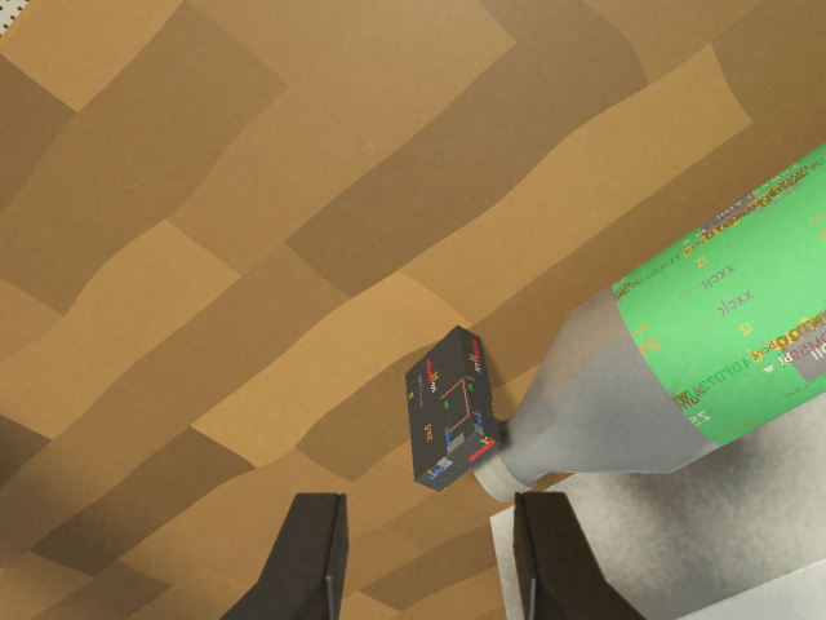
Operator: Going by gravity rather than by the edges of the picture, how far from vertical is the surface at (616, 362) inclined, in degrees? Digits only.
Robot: 26
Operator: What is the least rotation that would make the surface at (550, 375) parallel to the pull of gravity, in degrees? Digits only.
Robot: 1
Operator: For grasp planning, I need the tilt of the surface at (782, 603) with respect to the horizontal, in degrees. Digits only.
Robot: 0
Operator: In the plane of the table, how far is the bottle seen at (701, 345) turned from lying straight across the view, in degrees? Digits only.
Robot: 43
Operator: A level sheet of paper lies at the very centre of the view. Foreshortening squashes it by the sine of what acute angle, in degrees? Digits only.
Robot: 48
